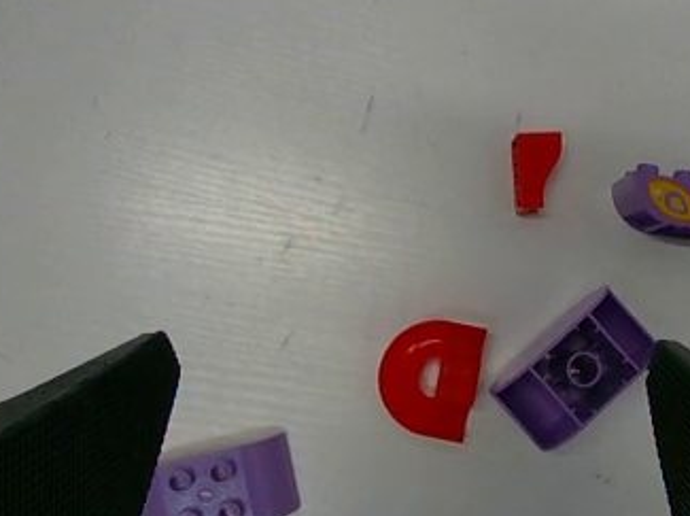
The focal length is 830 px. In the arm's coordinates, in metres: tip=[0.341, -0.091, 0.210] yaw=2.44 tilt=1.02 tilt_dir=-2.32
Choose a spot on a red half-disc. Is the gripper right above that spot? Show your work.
Red half-disc: at (429, 379)
Spot straight below the gripper: (395, 359)
Error right in the picture ≈ 0.014 m
Error up in the picture ≈ -0.008 m
Picture right, in the arm's axes = (cos(yaw), sin(yaw)) = (cos(2.44), sin(2.44)) = (-0.764, 0.645)
Picture up, in the arm's axes = (-sin(yaw), cos(yaw)) = (-0.645, -0.764)
Move = error right × picture right + error up × picture up = 0.014 × (-0.764, 0.645) + (-0.008) × (-0.645, -0.764) = (-0.006, 0.015) m
Target = tip + move = (0.341, -0.091) + (-0.006, 0.015) = (0.335, -0.076) m
Distance to move = √((-0.006)² + 0.015²) = 0.016 m
Lined up (within 0.02 m)? 0.016 < 0.02, so yes
